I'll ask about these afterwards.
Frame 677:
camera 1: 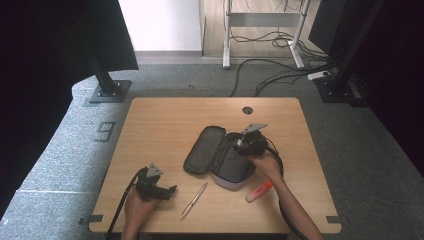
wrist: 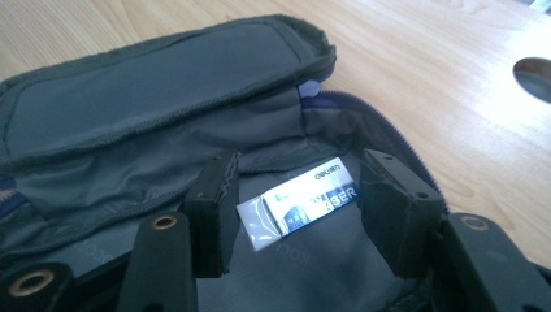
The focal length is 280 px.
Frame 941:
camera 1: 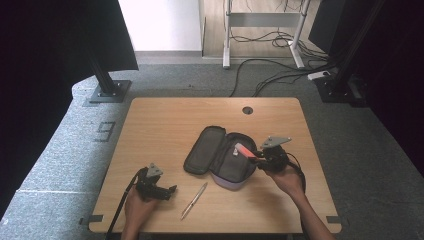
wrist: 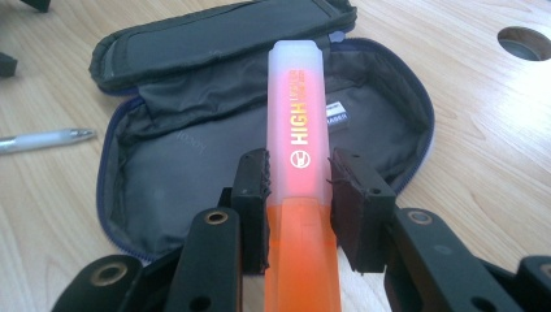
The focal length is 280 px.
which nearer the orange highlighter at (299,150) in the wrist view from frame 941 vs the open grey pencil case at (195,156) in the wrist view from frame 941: the orange highlighter
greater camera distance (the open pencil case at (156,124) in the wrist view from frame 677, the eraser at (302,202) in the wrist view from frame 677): the open pencil case
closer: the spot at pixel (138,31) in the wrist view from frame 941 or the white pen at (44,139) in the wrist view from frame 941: the white pen at (44,139) in the wrist view from frame 941
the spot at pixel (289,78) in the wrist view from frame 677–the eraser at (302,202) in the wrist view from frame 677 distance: 0.087 m
